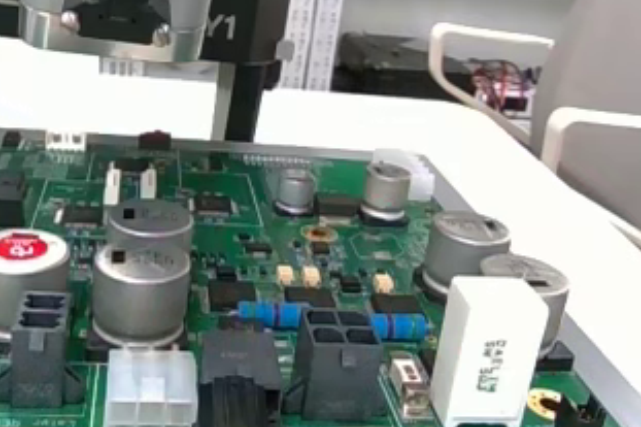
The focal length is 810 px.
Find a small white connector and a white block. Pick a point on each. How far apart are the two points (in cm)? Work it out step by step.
Small white connector: pixel (151, 405), depth ~ 13.5 cm
White block: pixel (491, 345), depth ~ 14.8 cm
Gap across the image ~ 6.1 cm
Depth gap = 14.8 - 13.5 = 1.3 cm
Total distance = sqrt(gap across the image**2 + depth gap**2) = sqrt(6.1**2 + 1.3**2) = 6.2 cm
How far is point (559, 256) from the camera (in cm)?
55.6
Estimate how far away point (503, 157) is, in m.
0.750
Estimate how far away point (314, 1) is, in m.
2.065
